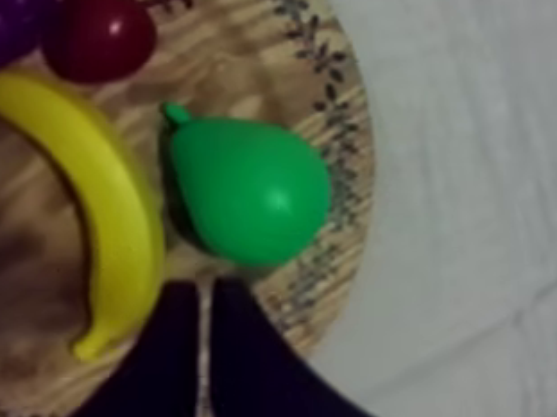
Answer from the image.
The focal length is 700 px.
Q: The spot at pixel (520,222) is how far from the spot at pixel (500,287) (cm)? Digits only.
A: 4.5
Q: From where the camera sits, does the spot at pixel (120,328) lie nearer than the spot at pixel (423,276)?
A: Yes
Q: What is the distance between the camera and the spot at pixel (520,222) (cm)? Digits only.
A: 44.3
Q: Are the camera and the spot at pixel (382,169) separated by more than 20 centimeters?
A: Yes
Q: How far away does the spot at pixel (500,287) sit from the point where this was shot (cm)? Digits only.
A: 43.8
Q: Range to the spot at pixel (378,156) (cm)? Digits only.
A: 40.5
